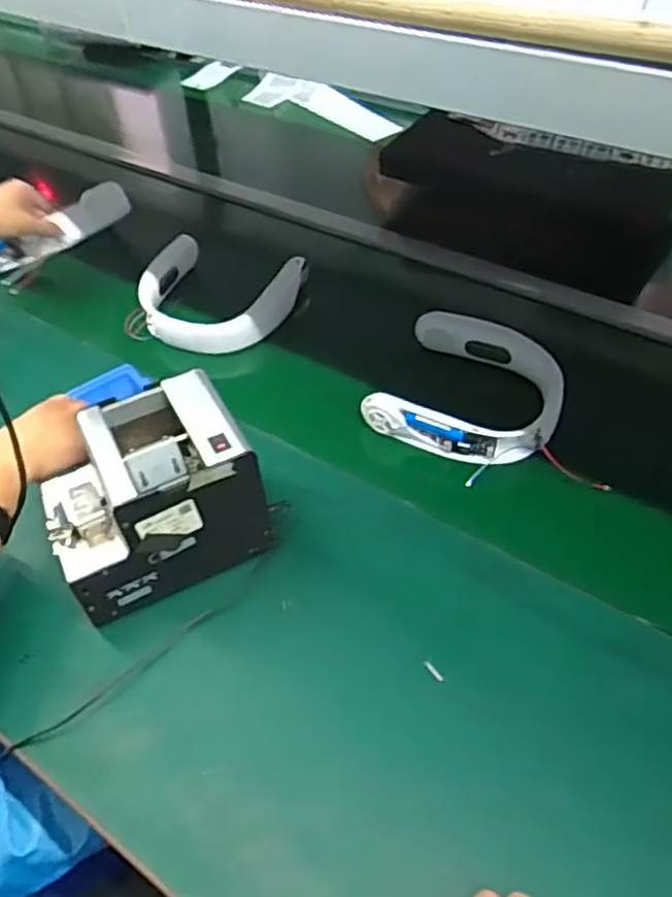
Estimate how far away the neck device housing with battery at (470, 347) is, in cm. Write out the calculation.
Endpoints: (369, 394), (538, 451)
Real size ~ 21.1 cm
Size in the image = sqrt((538 - 369)**2 + (451 - 394)**2) = 178 px
Focal length ~ 700 px
Depth = focal length * real size / size in the image = 700 * 21.1 / 178 = 83.0 cm
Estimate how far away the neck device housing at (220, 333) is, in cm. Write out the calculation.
Endpoints: (137, 286), (303, 286)
Real size ~ 23.1 cm
Size in the image = 303 - 137 = 166 px
Depth = focal length * real size / size in the image = 700 * 23.1 / 166 = 97.4 cm
